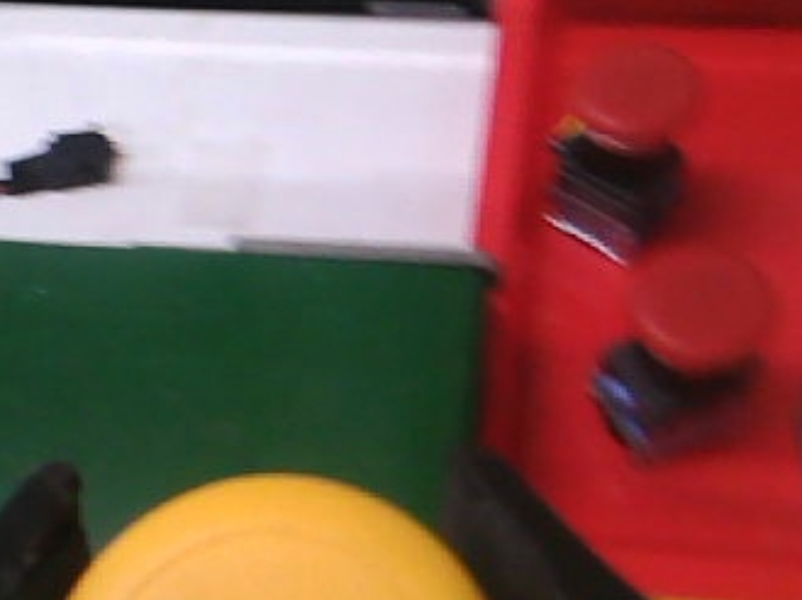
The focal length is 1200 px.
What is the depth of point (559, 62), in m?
0.46
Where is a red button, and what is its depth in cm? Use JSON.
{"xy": [698, 298], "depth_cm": 32.0}
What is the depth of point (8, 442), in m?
0.33
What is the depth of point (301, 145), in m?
0.46
